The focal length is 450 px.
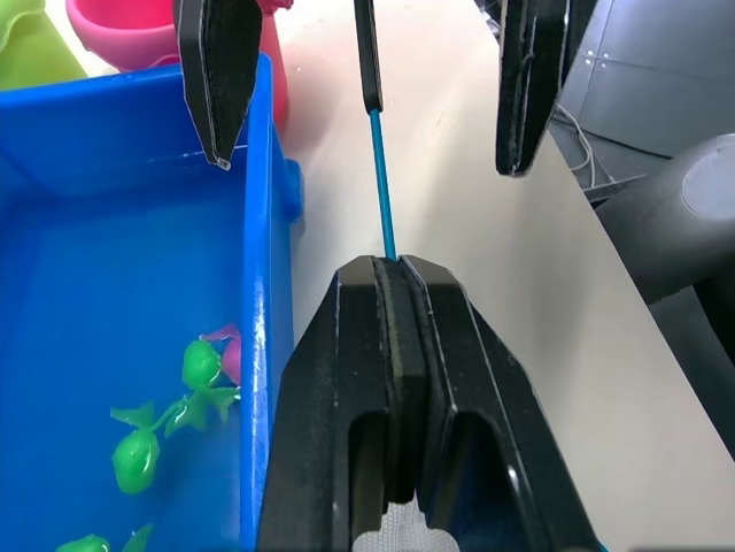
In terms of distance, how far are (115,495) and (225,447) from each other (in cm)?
5.0

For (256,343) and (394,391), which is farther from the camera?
(256,343)

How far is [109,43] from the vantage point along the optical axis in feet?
0.76

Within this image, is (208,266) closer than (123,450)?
No

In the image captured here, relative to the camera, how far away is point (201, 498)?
186 millimetres

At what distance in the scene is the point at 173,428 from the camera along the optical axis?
0.643 ft

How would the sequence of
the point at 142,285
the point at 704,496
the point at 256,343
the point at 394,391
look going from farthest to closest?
the point at 142,285 → the point at 704,496 → the point at 256,343 → the point at 394,391

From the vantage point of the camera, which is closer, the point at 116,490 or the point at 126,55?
the point at 116,490

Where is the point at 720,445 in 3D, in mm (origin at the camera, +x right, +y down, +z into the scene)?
(164, 80, 203)

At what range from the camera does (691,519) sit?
19.3 cm

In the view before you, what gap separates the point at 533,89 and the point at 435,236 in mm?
190

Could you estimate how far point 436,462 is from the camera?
2.36 inches

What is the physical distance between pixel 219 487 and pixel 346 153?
20.8 cm

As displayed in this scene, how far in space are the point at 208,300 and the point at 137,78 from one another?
4.72 inches

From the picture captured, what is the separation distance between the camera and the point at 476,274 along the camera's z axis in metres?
0.26

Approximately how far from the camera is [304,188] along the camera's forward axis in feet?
0.94

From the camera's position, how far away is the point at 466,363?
0.200 feet

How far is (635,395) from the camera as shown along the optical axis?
8.67 inches

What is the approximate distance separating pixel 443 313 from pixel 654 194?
0.42 meters

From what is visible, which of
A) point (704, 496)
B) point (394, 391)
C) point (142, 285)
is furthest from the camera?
point (142, 285)

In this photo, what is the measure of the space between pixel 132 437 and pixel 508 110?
0.633 feet

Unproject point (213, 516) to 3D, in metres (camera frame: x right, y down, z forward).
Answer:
(-0.062, 0.100, 0.183)

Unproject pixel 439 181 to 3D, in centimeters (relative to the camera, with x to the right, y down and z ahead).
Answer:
(4.8, -5.9, 29.2)
